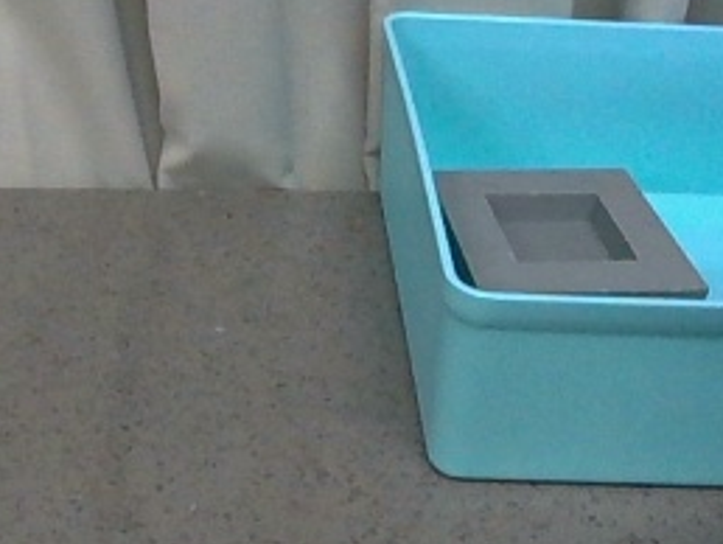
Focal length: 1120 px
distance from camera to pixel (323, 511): 44 cm
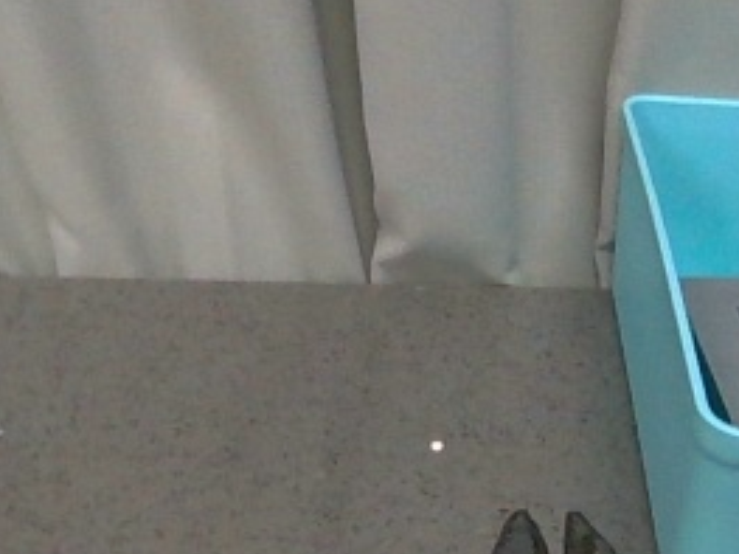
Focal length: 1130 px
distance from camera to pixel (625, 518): 44 cm
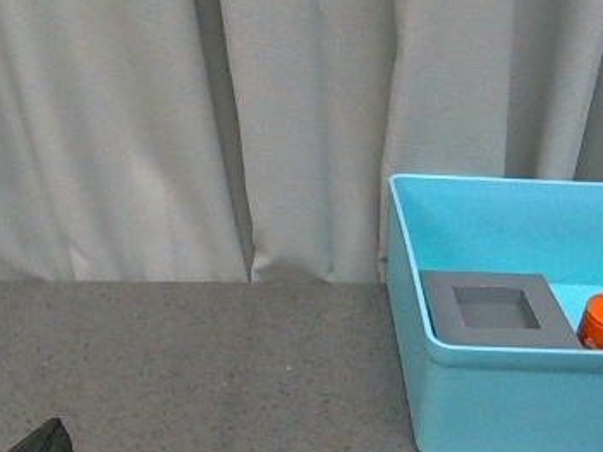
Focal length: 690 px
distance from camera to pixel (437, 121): 57 cm
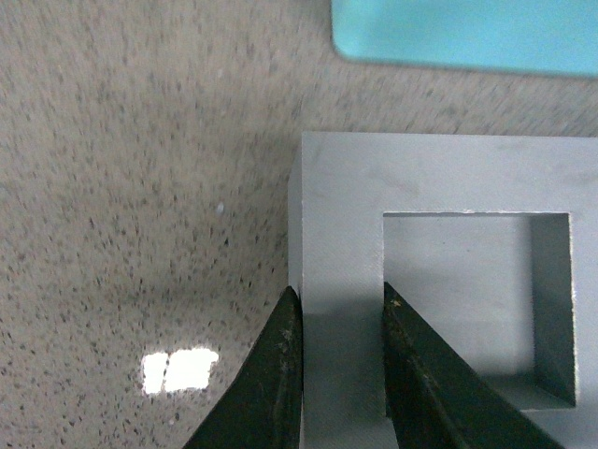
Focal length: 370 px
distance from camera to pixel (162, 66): 19 cm
